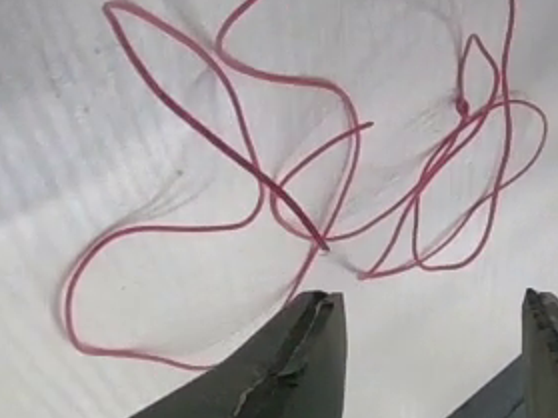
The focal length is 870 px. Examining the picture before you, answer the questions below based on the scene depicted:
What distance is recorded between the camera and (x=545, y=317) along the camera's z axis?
123 mm

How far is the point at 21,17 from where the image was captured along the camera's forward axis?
0.150 m

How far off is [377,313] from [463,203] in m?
0.047

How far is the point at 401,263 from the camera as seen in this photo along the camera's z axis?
0.926ft

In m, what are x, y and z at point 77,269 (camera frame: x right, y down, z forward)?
(-0.041, 0.013, 0.193)

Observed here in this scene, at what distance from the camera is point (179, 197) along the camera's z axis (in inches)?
7.85

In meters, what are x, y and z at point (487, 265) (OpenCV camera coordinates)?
(0.081, 0.022, 0.329)

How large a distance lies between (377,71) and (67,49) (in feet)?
0.269

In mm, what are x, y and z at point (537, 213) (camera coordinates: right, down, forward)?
(101, 2, 329)

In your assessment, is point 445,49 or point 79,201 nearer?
point 79,201

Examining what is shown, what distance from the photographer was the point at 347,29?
198 millimetres

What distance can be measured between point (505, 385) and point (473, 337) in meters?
0.085

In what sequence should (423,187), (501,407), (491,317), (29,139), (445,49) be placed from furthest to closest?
(501,407), (491,317), (423,187), (445,49), (29,139)

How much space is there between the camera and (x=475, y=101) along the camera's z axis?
0.821ft

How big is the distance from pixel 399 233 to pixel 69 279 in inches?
4.37

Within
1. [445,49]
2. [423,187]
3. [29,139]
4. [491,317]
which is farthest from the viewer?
[491,317]

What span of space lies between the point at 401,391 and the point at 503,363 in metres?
0.087

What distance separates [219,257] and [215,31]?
2.54 inches

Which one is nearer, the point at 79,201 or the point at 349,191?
the point at 79,201

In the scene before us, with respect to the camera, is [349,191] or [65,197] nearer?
[65,197]

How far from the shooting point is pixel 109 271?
200 millimetres

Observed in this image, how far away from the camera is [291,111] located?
20.4 centimetres

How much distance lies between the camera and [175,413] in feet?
0.307
